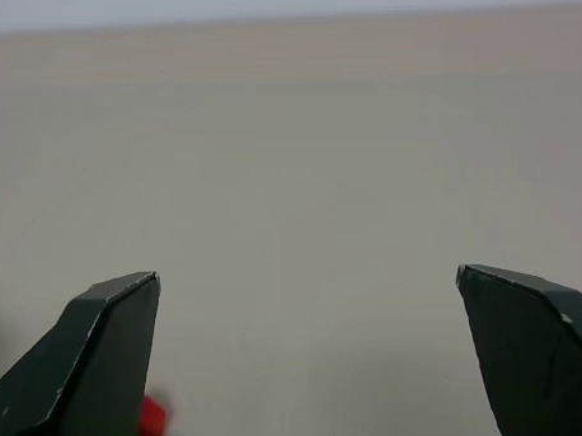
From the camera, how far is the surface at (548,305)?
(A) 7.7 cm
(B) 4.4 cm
A
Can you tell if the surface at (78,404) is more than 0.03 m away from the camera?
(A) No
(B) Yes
B
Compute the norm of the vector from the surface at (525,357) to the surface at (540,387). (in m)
0.005 m
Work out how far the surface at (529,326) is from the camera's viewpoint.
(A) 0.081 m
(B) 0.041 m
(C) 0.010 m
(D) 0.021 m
A
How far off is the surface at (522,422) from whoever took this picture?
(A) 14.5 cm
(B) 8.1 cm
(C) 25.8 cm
B
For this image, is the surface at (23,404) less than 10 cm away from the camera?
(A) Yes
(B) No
A
